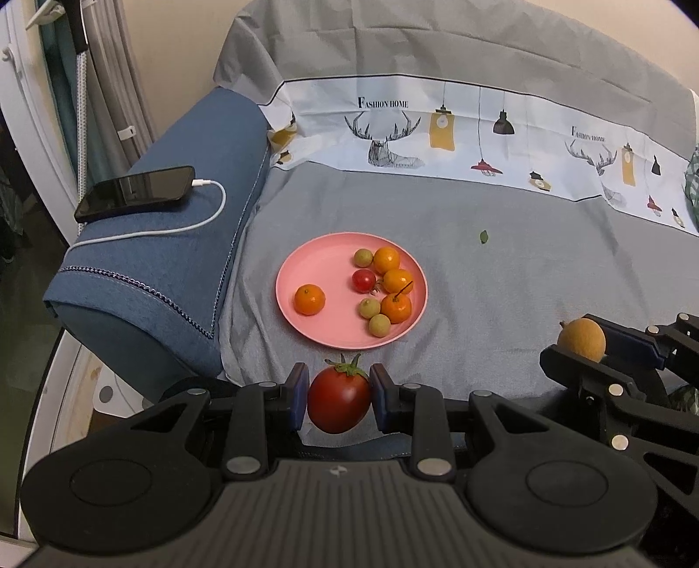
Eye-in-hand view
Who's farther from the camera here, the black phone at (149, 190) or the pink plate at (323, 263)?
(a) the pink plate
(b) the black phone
a

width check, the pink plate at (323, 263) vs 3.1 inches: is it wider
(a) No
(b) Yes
b

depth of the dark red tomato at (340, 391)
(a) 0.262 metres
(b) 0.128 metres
b

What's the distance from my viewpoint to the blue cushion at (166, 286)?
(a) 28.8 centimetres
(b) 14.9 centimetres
a

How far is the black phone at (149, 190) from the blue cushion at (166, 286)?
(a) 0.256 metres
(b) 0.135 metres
b

